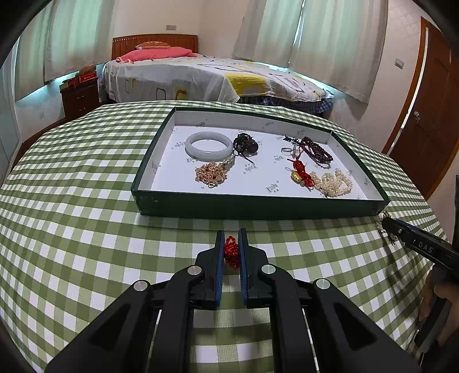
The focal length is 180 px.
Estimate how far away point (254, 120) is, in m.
0.30
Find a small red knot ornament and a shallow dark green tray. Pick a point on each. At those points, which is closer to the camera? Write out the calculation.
Small red knot ornament: at (231, 252), depth ≈ 11.6 cm
Shallow dark green tray: at (258, 205), depth ≈ 15.4 cm
Compare the depths: 11.6 < 15.4
Answer: small red knot ornament
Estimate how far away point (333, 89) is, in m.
1.30
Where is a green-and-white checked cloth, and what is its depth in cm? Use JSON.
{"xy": [86, 229], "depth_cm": 12.7}
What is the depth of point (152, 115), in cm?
32.1
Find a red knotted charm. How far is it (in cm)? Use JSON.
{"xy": [301, 172], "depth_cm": 22.8}
